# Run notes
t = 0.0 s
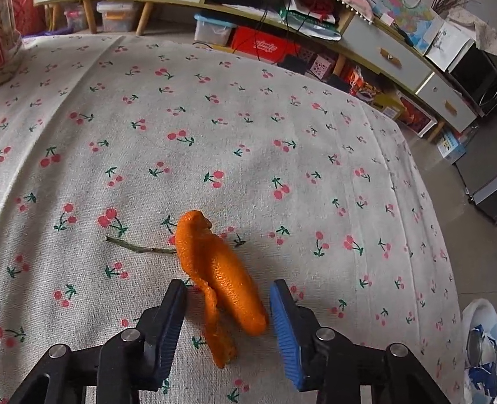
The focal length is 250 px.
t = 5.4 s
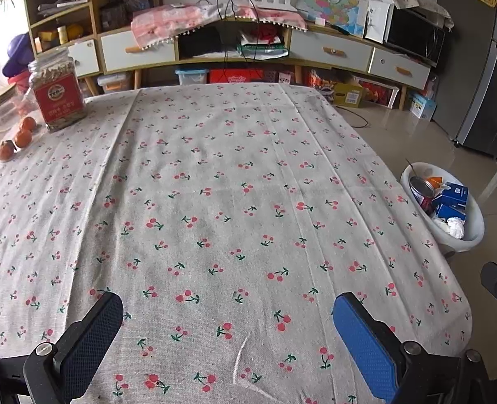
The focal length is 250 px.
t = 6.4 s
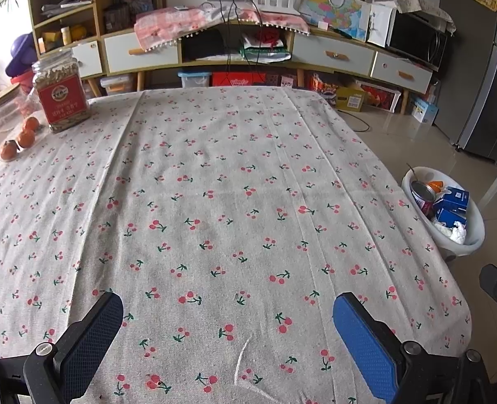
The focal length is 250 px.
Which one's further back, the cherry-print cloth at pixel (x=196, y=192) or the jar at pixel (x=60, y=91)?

The jar.

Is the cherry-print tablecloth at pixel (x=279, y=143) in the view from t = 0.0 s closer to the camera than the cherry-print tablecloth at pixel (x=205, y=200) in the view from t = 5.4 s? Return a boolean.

True

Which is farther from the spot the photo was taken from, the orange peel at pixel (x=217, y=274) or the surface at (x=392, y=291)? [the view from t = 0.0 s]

The surface at (x=392, y=291).

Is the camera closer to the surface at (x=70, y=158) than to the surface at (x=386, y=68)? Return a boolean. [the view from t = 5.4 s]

True

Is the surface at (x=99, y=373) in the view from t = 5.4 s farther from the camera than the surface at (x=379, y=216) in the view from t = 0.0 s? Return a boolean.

False

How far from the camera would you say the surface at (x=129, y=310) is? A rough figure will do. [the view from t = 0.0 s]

10cm.

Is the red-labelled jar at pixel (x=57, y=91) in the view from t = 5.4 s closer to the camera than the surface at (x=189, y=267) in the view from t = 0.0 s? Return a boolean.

False

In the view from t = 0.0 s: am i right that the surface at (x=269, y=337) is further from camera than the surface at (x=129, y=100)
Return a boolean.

False

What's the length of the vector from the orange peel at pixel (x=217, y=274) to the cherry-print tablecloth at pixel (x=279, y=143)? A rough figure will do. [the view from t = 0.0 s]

12cm.

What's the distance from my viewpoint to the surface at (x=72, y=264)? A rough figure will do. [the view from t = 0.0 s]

10cm.

